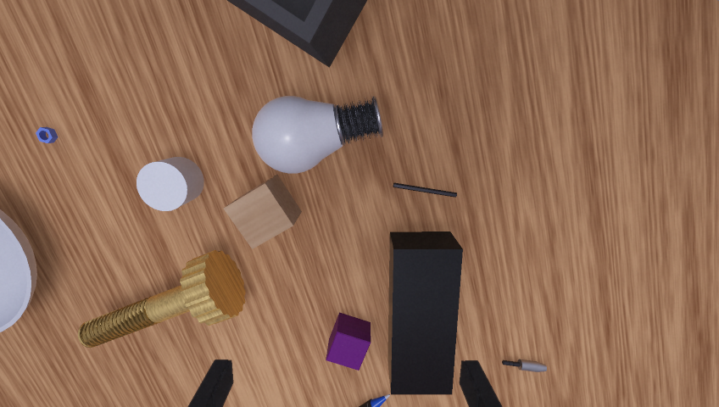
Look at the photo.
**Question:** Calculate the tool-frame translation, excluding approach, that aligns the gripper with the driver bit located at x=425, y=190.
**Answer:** 5.3 centimetres right and 3.9 centimetres up

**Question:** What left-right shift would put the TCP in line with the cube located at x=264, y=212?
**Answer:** 5.4 centimetres left

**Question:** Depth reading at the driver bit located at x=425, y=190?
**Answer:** approx. 24.5 centimetres

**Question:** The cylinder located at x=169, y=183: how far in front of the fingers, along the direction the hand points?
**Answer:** approx. 11.6 centimetres

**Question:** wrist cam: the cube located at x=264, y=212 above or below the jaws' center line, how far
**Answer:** 3.0 centimetres up

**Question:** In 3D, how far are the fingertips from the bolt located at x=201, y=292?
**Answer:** approx. 13.6 centimetres

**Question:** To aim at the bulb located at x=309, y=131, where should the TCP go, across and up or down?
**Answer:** 2.2 centimetres left and 8.1 centimetres up

